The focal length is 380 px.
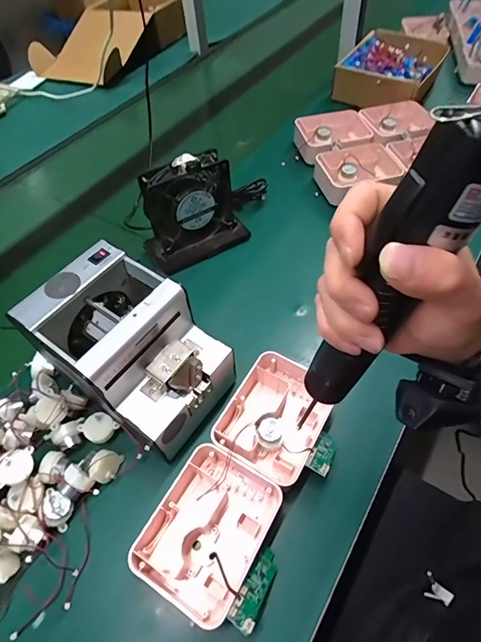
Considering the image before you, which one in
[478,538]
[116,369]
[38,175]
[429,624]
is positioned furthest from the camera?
[38,175]

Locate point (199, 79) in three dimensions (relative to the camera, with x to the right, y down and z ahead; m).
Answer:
(-0.126, -0.739, 1.161)

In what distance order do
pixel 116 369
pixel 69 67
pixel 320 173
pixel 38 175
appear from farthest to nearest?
1. pixel 69 67
2. pixel 38 175
3. pixel 320 173
4. pixel 116 369

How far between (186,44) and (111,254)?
0.988 m

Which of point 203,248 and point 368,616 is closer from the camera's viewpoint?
point 368,616

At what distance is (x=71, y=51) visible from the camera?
1.029 m

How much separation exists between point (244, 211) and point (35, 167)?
1.541ft

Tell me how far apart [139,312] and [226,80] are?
1045 millimetres

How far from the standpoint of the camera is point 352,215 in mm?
190

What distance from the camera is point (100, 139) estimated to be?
856 mm

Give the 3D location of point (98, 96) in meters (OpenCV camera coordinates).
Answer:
(-0.342, -0.538, 0.910)

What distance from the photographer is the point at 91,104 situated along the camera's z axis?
0.902m

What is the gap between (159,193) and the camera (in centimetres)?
49.9

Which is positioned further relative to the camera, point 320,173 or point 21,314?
point 320,173

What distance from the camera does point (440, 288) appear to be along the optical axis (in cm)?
16.4

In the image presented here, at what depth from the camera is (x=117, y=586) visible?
1.236 ft

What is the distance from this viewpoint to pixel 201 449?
1.289 feet

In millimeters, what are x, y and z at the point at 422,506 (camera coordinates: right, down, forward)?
(234, 239, 487)

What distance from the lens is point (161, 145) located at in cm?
139.3

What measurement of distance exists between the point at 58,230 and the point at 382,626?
29.70 inches

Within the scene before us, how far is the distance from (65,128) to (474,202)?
97.4cm

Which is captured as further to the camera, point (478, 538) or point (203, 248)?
point (203, 248)

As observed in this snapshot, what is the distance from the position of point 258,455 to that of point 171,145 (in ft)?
4.209
